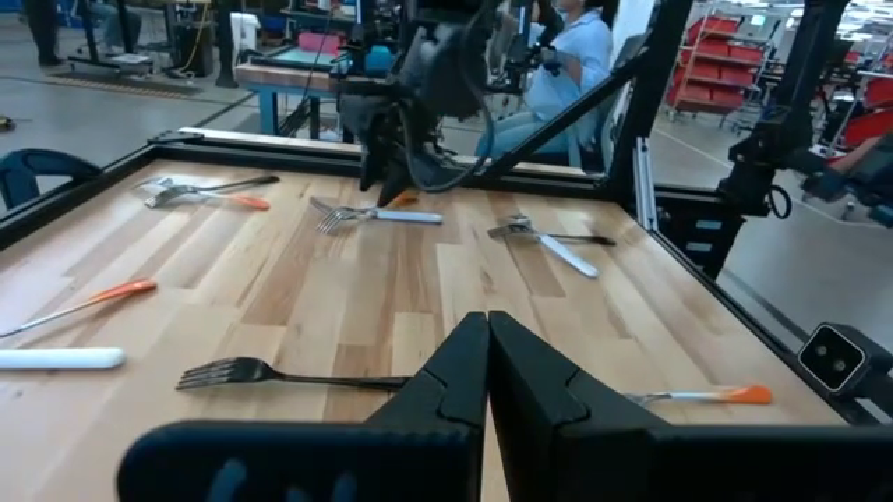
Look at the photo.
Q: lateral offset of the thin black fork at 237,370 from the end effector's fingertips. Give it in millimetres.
159 left
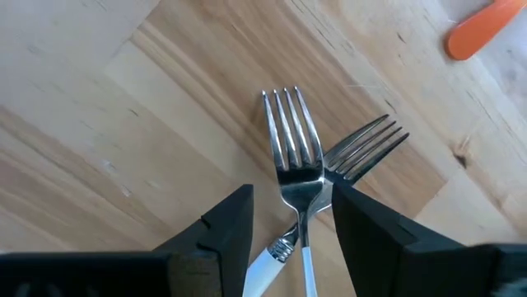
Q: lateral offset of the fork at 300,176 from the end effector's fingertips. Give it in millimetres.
5 right
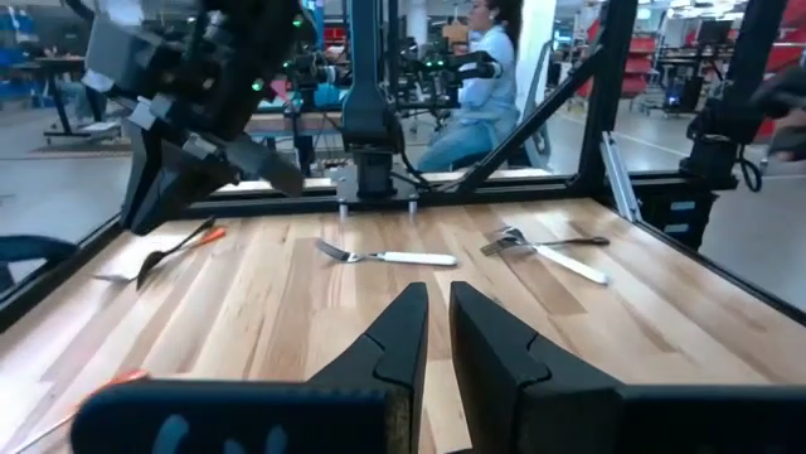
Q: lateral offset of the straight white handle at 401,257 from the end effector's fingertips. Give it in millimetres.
17 left
